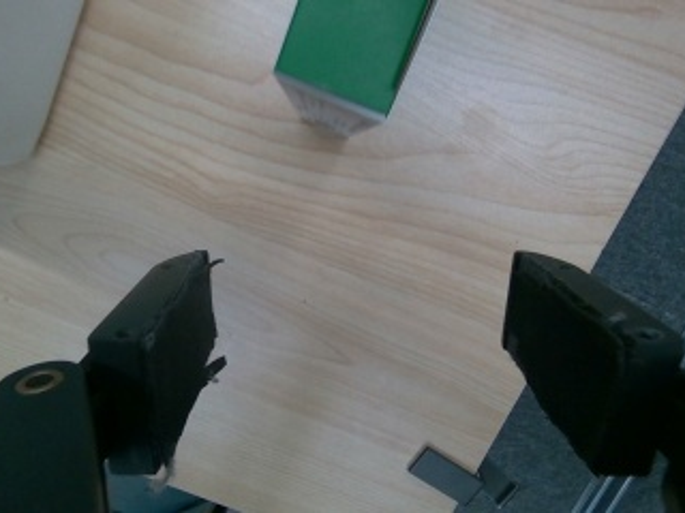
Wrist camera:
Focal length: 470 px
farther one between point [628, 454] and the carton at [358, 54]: The carton at [358, 54]
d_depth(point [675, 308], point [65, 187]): 27.7 inches
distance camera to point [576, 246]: 10.2 inches
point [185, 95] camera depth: 9.3 inches
